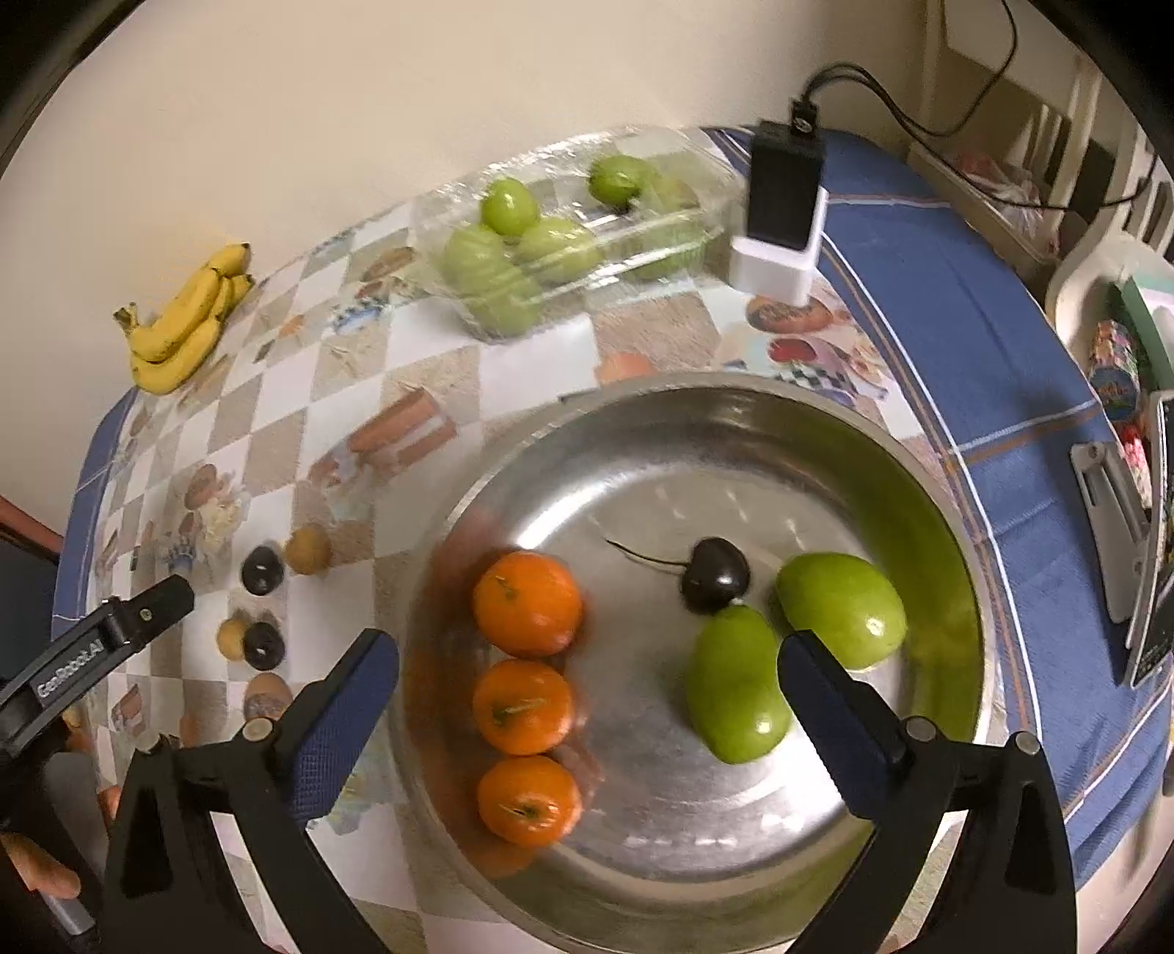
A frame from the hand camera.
To crop this photo so the orange located at column 527, row 604 stays in but the green fruit located at column 837, row 597 is cut off, which side should I trim from, right or left?
A: right
B: left
A
Exchanging the orange located at column 527, row 604 with the green fruit located at column 837, row 597, does the green fruit located at column 837, row 597 travel toward the image's right or left side?
A: left
B: right
A
